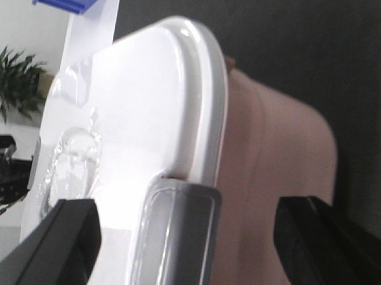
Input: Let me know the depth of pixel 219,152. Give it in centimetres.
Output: 13 centimetres
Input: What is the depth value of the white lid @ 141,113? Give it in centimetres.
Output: 15 centimetres
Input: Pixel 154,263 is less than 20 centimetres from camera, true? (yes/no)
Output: Yes
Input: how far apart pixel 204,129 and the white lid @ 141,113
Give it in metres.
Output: 0.04 metres
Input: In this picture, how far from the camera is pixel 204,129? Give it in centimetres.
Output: 13 centimetres
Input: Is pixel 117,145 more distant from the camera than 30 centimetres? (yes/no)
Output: No
